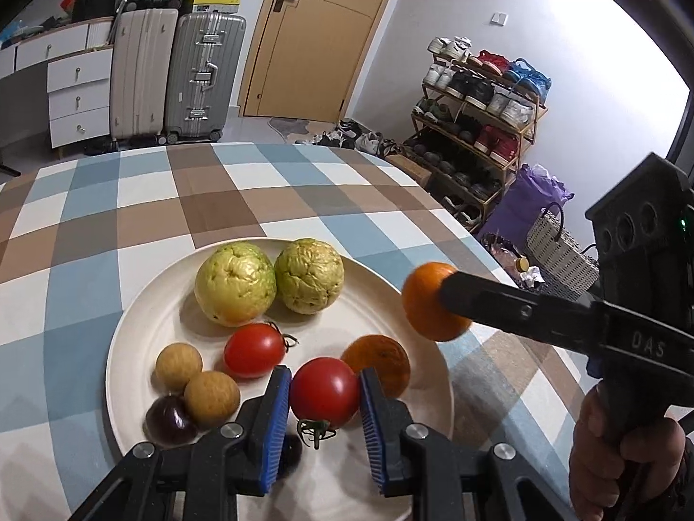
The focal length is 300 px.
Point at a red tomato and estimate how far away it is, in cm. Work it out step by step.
Location: (325, 388)
Opposite edges: (316, 420), (336, 358)
Size in pixels = sqrt((336 - 316)^2 + (420 - 358)^2) = 65 px
Actual size: about 2.7 cm
Distance = focal length * actual size / size in pixels = 300 * 2.7 / 65 = 12.5 cm
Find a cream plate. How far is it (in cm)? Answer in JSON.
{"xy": [327, 507], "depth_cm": 14.0}
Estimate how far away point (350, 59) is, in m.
2.105
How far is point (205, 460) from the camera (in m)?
0.063
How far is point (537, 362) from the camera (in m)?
0.294
